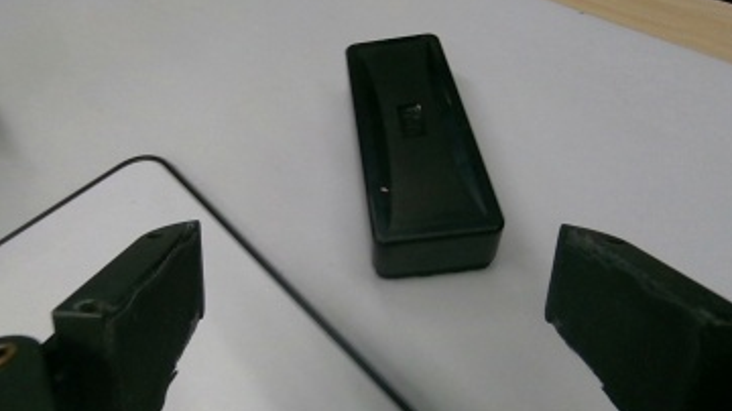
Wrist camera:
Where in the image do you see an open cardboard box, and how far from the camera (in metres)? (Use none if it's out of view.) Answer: none
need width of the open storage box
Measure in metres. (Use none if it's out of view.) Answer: none
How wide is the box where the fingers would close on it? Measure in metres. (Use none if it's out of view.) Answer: 0.047 m.
